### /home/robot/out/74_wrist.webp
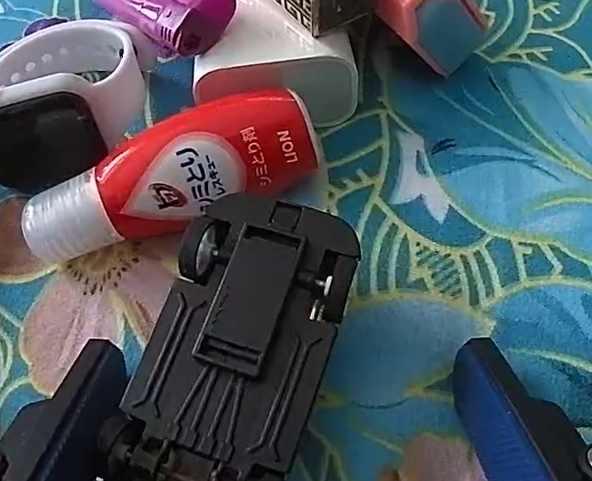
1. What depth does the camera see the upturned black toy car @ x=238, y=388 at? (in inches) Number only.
3.8
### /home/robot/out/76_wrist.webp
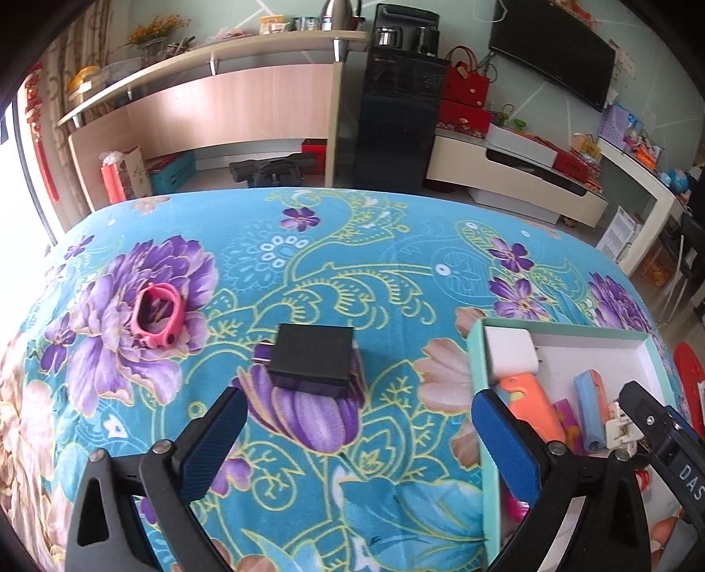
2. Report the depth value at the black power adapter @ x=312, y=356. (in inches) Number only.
6.3
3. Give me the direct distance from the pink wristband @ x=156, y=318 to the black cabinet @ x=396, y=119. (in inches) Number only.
43.7
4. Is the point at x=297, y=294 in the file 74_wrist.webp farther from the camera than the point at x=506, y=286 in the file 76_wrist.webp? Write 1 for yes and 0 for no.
0
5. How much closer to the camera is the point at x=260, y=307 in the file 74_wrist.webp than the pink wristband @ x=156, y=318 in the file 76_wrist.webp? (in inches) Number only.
3.4
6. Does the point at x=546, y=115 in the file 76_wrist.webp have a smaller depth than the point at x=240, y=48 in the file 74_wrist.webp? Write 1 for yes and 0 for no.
0
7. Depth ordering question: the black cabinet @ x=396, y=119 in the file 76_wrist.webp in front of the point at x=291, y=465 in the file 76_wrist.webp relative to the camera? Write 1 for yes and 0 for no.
0
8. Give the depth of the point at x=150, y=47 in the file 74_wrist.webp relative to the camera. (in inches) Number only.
5.8
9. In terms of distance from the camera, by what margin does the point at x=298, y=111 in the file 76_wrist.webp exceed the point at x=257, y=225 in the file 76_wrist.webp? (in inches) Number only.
28.4
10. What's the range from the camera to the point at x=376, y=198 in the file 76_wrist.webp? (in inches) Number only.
12.4
